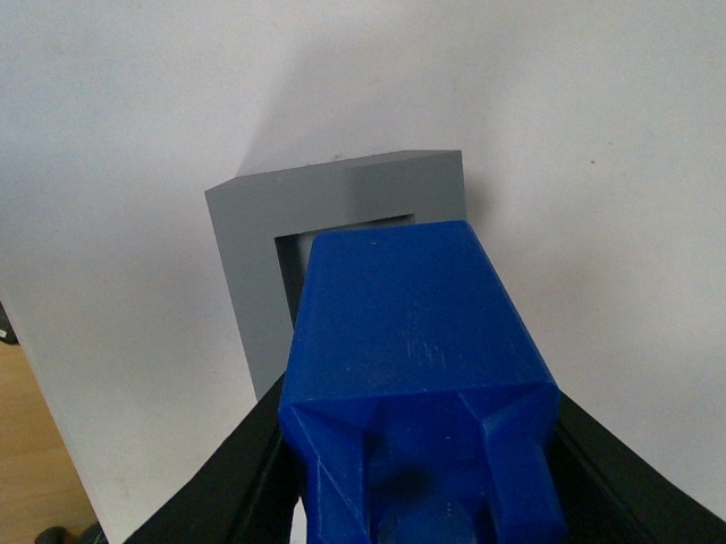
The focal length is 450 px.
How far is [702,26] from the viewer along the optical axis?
25.0cm

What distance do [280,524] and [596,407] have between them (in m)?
0.29

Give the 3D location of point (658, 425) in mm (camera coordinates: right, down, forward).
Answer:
(209, 105, 316)

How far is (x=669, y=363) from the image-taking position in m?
0.30

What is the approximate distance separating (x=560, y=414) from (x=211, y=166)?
7.82 inches

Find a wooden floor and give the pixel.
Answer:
[35,453]

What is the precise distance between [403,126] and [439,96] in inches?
0.95

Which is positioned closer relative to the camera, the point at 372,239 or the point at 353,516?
the point at 353,516

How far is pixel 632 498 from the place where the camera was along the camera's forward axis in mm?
63

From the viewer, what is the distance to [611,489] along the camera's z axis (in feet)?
0.21

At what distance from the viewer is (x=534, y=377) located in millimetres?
71

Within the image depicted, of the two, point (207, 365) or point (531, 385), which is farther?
point (207, 365)

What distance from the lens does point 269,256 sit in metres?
0.16

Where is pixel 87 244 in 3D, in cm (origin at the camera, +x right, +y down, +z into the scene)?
(-13.7, -1.7, 22.3)

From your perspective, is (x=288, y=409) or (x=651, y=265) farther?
(x=651, y=265)

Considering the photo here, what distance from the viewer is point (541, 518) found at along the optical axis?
63mm

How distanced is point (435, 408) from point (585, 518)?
29 mm

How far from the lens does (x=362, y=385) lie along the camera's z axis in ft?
0.24
